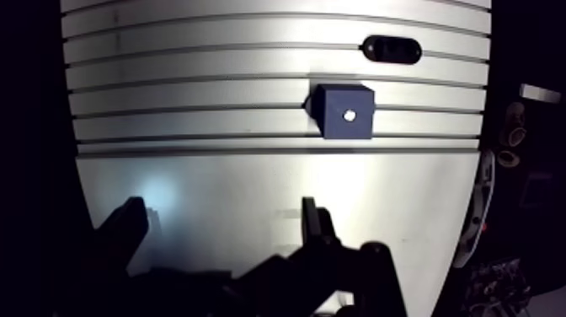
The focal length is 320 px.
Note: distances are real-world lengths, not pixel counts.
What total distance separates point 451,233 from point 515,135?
4.109 ft

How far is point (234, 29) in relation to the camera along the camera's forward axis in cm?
47.5

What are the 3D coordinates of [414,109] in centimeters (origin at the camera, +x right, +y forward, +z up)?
(24.0, 53.4, 10.3)

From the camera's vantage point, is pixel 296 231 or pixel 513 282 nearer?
pixel 296 231

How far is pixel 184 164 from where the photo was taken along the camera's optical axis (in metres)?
0.548

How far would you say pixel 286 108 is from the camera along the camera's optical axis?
53.0 cm

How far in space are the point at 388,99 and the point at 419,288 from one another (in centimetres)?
45.5

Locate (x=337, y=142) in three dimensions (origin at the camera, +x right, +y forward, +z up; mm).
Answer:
(100, 555, 42)

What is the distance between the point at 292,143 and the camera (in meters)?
0.553

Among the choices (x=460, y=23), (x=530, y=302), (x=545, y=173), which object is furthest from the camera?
(x=530, y=302)

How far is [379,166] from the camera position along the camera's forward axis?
55.9 centimetres

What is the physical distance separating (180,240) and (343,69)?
0.440 meters

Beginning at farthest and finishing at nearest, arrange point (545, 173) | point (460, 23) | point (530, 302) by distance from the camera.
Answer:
1. point (530, 302)
2. point (545, 173)
3. point (460, 23)

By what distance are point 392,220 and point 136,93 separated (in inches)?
20.86

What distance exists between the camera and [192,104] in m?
0.523

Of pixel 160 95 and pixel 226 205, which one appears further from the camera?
pixel 226 205

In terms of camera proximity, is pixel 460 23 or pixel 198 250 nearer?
pixel 460 23

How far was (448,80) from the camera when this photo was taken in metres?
0.507

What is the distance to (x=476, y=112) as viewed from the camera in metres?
0.535

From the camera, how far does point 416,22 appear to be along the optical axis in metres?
0.475

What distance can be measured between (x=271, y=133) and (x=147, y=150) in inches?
8.92

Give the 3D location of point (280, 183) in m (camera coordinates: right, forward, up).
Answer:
(0.002, 0.567, -0.028)

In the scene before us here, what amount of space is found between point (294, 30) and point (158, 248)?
1.599 ft
